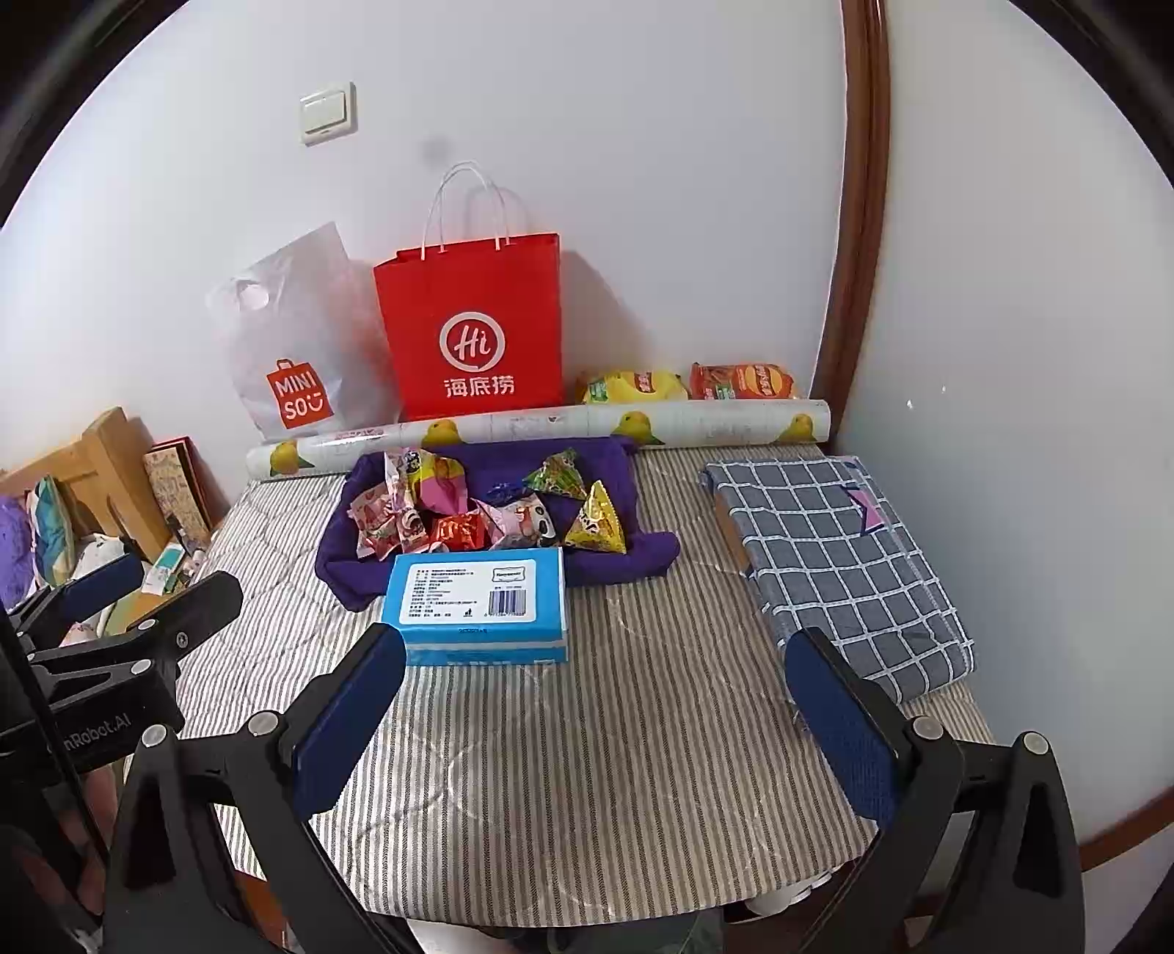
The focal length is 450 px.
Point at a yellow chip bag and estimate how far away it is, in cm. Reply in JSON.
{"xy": [632, 386], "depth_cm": 64.9}
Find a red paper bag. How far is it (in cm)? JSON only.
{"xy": [474, 323], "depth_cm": 51.5}
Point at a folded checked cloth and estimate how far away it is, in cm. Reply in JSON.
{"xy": [830, 558], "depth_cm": 43.1}
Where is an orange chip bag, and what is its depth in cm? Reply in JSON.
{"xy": [742, 382], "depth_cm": 67.0}
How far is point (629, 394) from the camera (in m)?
0.642
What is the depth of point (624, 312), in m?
0.653
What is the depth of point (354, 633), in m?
0.389
